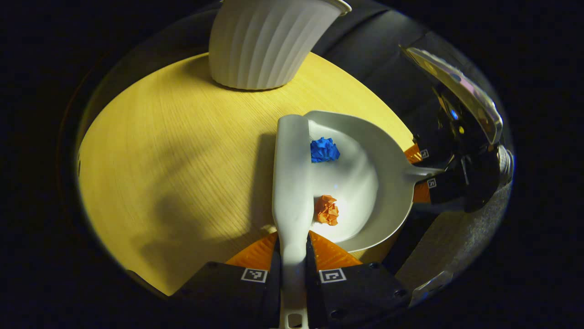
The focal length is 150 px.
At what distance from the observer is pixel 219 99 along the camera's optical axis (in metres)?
0.21

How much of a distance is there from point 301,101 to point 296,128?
0.15m

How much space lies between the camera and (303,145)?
0.455 feet

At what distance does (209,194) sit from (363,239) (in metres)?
0.20

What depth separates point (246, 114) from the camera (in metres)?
0.21

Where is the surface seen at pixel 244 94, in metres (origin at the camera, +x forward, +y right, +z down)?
(0.221, -0.085, -0.149)

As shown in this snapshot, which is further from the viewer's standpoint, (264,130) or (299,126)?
(264,130)

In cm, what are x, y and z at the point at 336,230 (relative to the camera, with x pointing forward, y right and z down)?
(16.1, 5.6, 8.8)

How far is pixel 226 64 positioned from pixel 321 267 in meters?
0.29

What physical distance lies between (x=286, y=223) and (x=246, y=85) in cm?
24.3

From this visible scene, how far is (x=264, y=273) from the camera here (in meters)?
0.06

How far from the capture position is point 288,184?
0.399 feet

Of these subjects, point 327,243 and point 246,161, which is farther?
point 246,161

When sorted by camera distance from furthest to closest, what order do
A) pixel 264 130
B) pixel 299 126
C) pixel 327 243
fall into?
pixel 264 130 → pixel 299 126 → pixel 327 243

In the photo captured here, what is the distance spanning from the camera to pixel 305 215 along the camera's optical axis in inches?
4.41

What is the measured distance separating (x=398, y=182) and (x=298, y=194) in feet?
0.52

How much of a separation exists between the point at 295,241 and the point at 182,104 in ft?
0.97

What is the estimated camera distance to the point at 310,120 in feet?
0.64

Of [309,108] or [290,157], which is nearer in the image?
[290,157]

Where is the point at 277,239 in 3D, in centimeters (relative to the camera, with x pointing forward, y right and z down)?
(11.3, -1.2, 7.1)

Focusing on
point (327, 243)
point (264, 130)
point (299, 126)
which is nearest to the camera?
point (327, 243)

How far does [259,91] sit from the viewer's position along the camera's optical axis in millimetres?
233

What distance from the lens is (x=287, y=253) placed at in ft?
0.31
